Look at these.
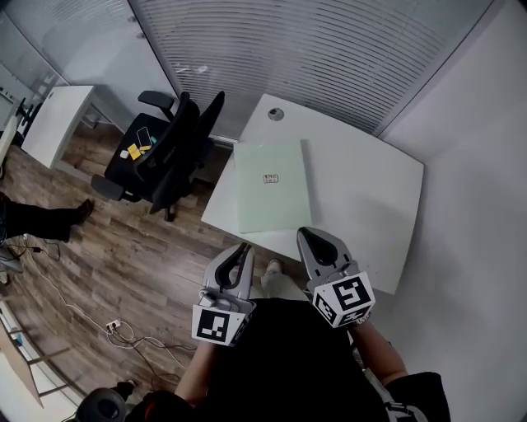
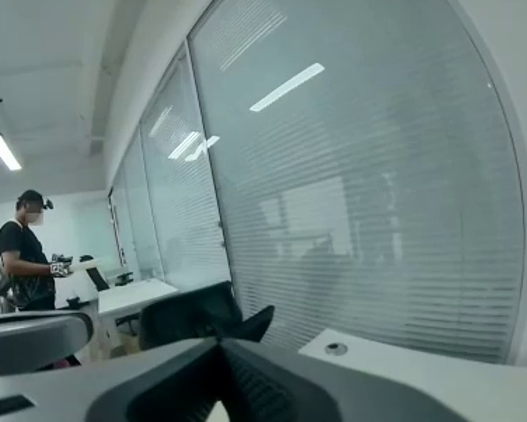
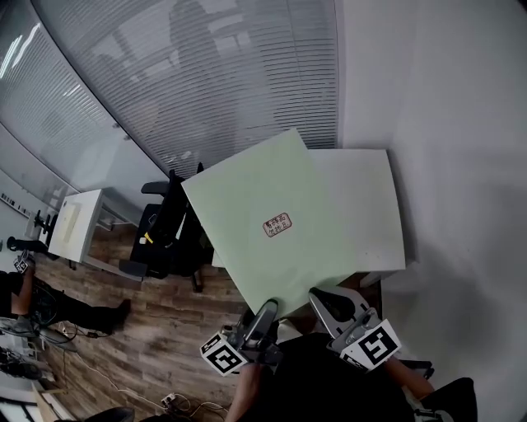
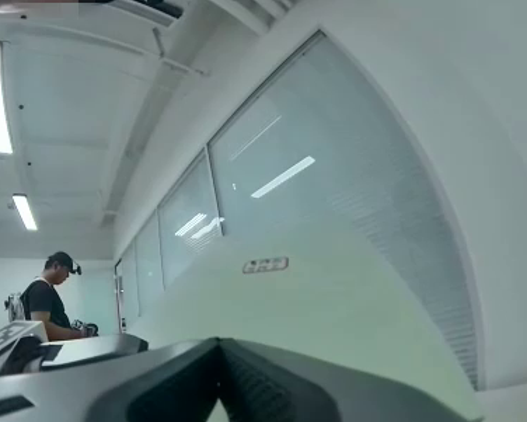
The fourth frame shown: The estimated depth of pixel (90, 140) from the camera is 88.0 inches.
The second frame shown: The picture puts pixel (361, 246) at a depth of 24.2 inches.
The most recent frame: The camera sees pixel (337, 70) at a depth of 35.4 inches.
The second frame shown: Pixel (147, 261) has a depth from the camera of 85.6 inches.
